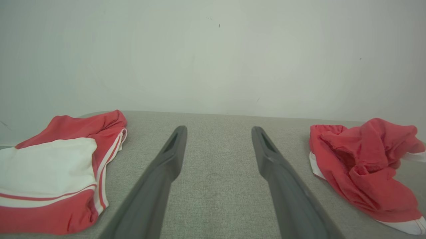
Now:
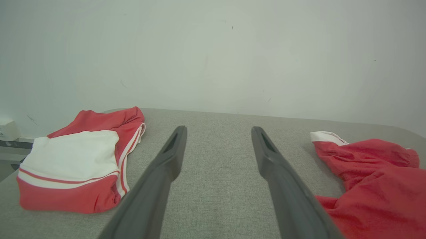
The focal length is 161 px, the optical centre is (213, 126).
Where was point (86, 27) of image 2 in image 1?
[62, 24]
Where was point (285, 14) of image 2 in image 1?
[271, 13]
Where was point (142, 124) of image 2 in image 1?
[123, 129]
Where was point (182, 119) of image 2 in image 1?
[168, 121]
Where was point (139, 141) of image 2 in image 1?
[120, 148]
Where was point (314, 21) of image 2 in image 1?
[300, 20]
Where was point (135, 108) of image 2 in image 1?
[117, 111]
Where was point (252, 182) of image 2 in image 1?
[243, 188]
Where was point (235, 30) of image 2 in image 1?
[221, 29]
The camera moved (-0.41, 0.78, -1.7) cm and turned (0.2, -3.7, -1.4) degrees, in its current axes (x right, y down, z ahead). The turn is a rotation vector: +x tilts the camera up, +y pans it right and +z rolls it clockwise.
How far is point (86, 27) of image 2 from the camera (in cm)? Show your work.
In image 1: (62, 24)
Lens distortion: too large to triangulate
Estimated depth ~ 53.4 cm
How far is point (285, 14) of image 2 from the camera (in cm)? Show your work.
In image 1: (271, 13)
Lens distortion: small
Corrected for the turn = (271, 13) rotated by (-0.2, 3.7, 1.4) degrees = (286, 12)
Disparity in y = 12 - 14 = -2 px, too small to triangulate
Estimated depth ~ 52.7 cm
